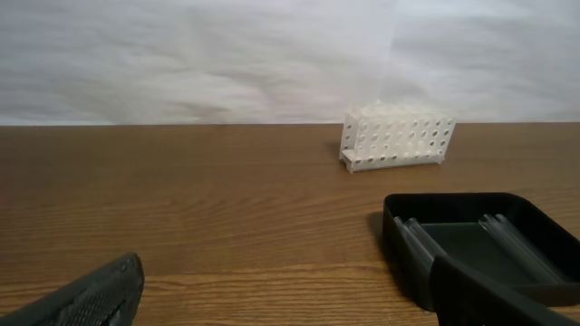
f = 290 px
> Please report the distance between the lens and the rack at x=397, y=137. Use centimeters.
45.9 cm
> Find out if the spot at pixel x=189, y=209 is farther than 27 cm from the camera
Answer yes or no.
yes
> Does the white backdrop at x=227, y=54 lie farther from the camera than the tray at x=398, y=244? Answer yes or no.
yes
> In the actual world, the tray at x=398, y=244 is how far from the white backdrop at x=227, y=54 in centimeters?
44.8 cm
> Camera distance of the spot at pixel x=260, y=109 in centimeters?
62.1 cm
> So how far away from us is the spot at pixel x=430, y=49 in this picture in centimeters?
59.0 cm
> What's the depth of the spot at pixel x=339, y=120 in this frame in centimeters?
65.3 cm
> how about the spot at pixel x=411, y=46, is it farther than 100 cm from the camera
Answer yes or no.
no
